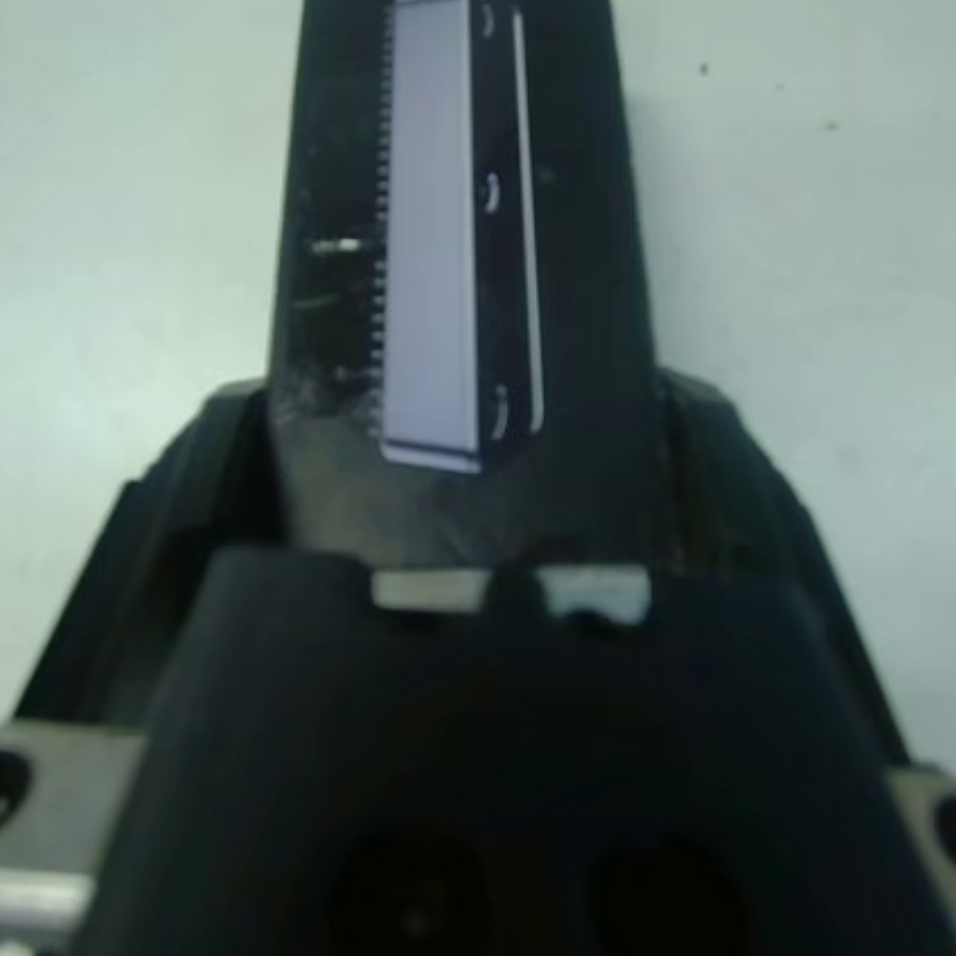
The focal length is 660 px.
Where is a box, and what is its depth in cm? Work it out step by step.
Location: (467, 413)
Opposite edges: (280, 262), (640, 252)
Apparent size = sqrt((640 - 280)**2 + (262 - 252)**2) = 360 px
Physical size ~ 5.4 cm
Depth = focal length * physical size / apparent size = 660 * 5.4 / 360 = 9.9 cm
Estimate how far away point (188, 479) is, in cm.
8.4
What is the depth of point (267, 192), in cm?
14.8
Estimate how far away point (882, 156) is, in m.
0.150
